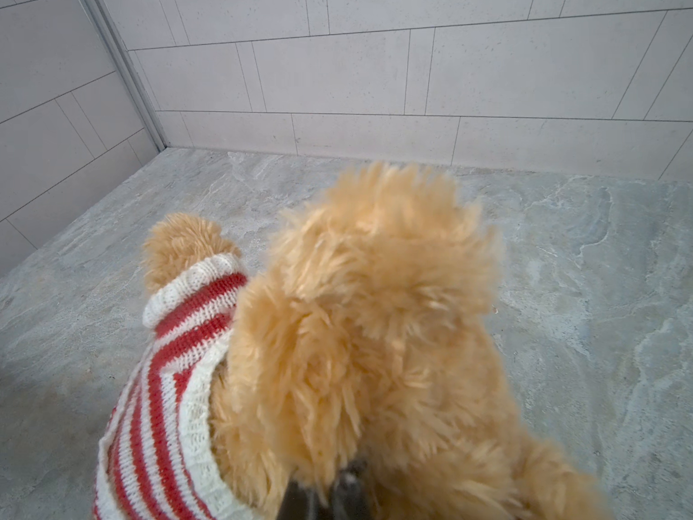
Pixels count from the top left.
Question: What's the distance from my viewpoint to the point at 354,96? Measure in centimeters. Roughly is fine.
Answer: 60

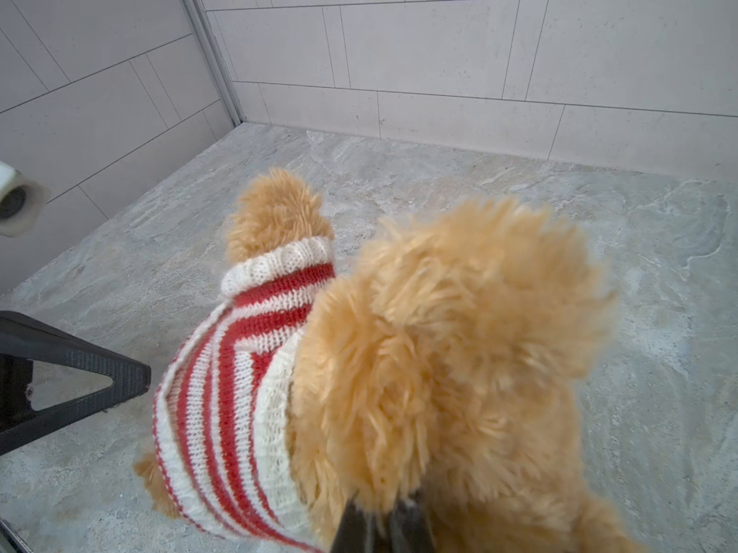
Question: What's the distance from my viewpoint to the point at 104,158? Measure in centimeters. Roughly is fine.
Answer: 63

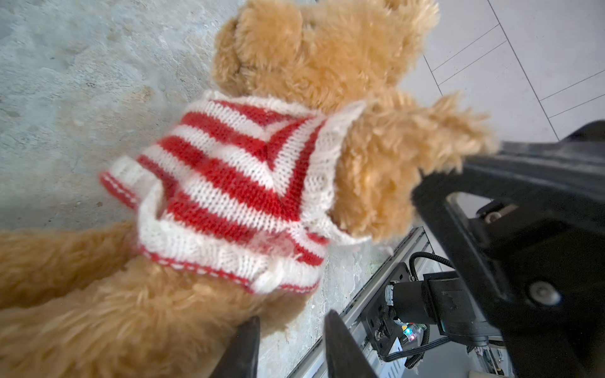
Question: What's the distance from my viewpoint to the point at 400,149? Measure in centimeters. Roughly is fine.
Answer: 6

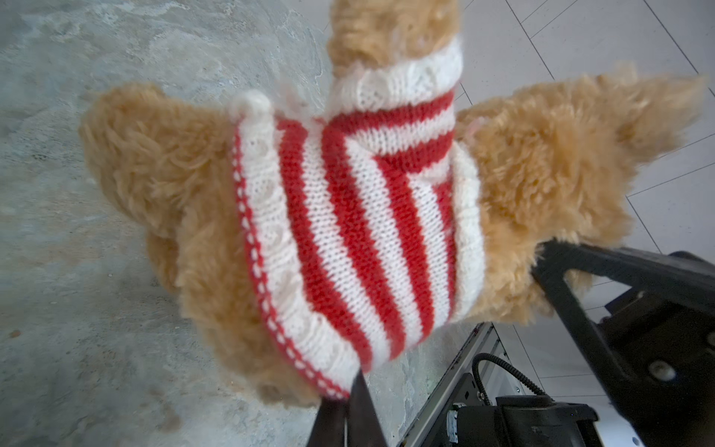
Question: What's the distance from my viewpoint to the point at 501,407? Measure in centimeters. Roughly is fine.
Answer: 30

